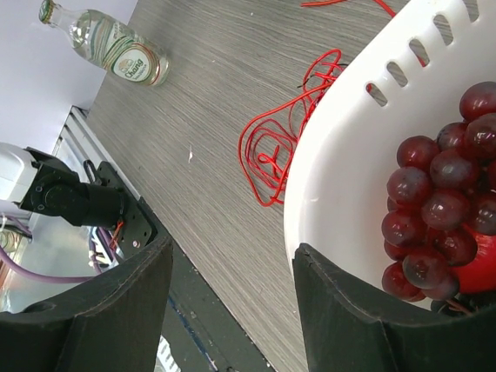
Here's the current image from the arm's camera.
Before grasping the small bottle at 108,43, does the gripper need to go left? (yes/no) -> yes
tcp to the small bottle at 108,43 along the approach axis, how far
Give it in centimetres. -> 35.4 centimetres
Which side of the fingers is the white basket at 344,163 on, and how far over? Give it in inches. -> 2.2 inches to the right
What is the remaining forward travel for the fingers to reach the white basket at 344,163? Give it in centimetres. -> 4.2 centimetres
